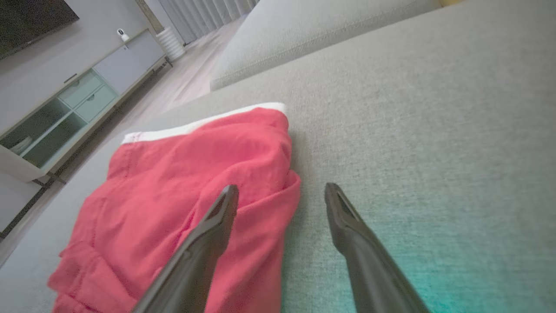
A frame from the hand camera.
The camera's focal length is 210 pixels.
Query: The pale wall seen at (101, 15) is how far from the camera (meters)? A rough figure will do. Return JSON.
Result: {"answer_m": 2.31}
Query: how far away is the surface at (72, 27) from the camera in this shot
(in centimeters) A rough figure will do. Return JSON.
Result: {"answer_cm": 203}
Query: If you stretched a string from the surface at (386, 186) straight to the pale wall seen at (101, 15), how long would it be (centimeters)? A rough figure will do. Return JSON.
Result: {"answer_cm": 351}
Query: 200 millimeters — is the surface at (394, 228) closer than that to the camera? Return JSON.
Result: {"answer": true}
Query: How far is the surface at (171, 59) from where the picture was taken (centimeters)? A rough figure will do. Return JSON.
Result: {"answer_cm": 297}
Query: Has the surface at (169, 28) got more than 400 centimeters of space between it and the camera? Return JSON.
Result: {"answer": false}
